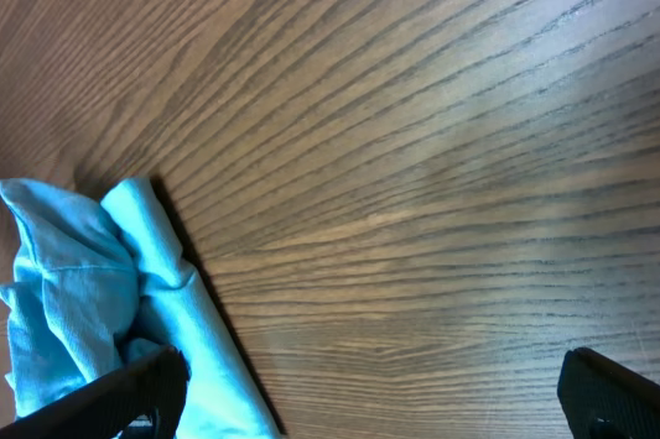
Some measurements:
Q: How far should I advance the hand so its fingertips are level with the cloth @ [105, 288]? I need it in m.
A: 0.143 metres.
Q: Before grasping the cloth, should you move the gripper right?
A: No.
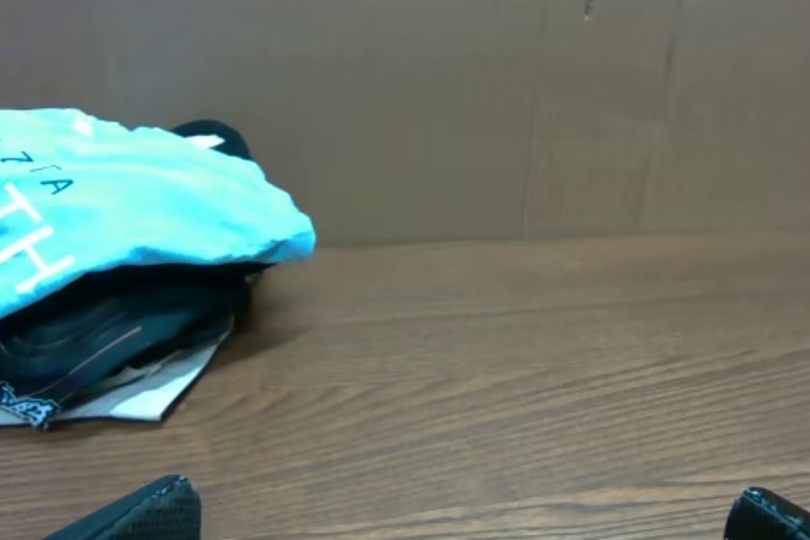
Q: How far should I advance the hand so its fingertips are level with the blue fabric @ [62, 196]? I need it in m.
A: 0.245 metres.
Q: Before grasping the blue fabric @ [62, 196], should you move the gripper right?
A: No.
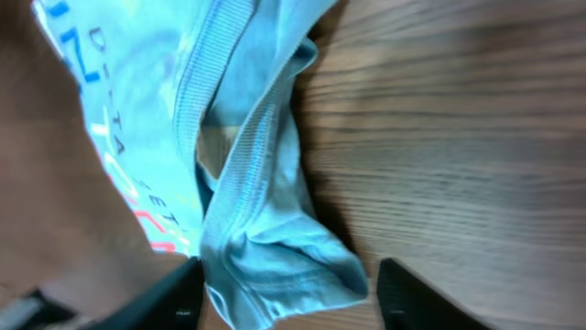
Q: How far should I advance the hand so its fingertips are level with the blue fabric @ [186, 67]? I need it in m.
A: 0.068 metres.
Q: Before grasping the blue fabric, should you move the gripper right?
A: No.
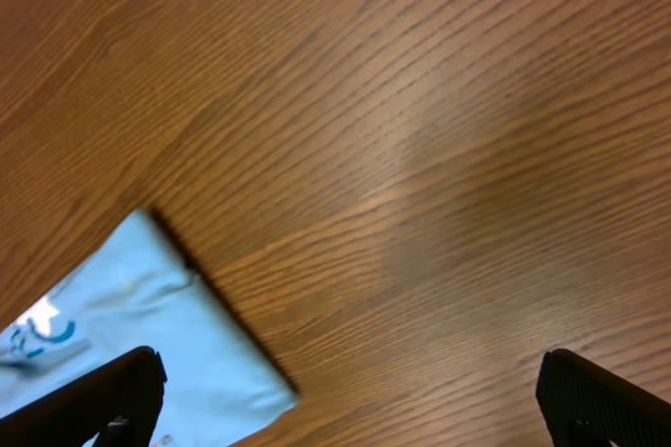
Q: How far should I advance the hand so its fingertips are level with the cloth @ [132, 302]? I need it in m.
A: 0.230 metres.
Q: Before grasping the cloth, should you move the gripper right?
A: No.
